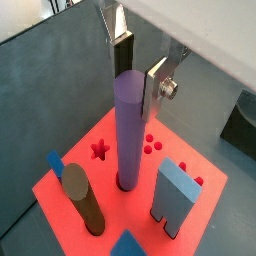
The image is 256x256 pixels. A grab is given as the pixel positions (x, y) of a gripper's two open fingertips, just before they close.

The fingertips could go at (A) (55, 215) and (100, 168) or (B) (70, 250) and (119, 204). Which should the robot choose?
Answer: A

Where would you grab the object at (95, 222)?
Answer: [[65, 215], [99, 179]]

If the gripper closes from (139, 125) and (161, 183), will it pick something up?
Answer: No

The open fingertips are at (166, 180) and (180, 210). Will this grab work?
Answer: No

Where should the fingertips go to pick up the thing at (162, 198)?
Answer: [[158, 161], [192, 237]]

